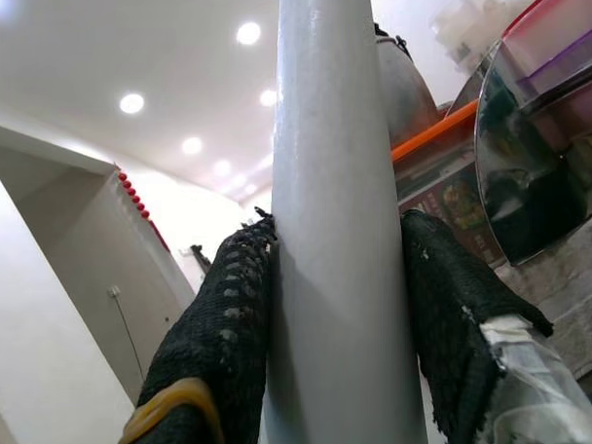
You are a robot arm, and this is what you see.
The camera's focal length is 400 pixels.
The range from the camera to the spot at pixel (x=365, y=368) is 0.076 m.
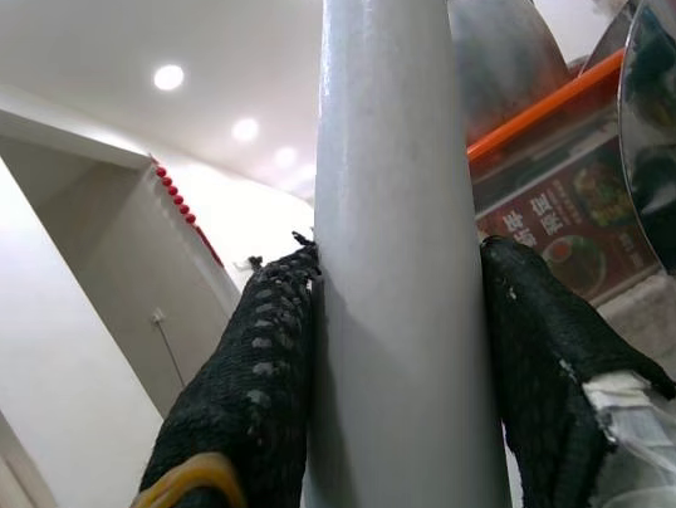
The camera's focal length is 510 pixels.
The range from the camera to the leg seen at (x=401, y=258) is 0.085 m.
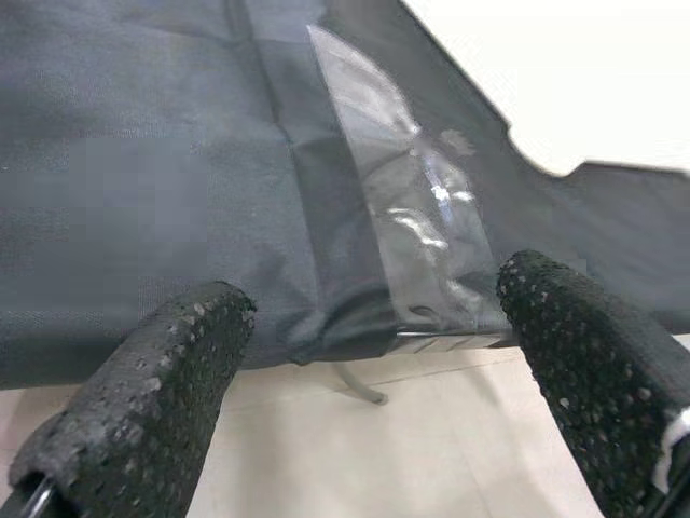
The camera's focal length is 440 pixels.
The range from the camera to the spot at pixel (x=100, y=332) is 0.126 m.
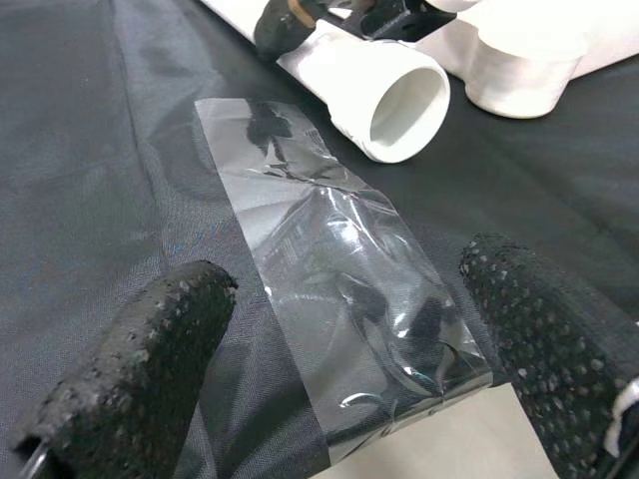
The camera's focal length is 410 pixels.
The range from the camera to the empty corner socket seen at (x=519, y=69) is 0.249 m.
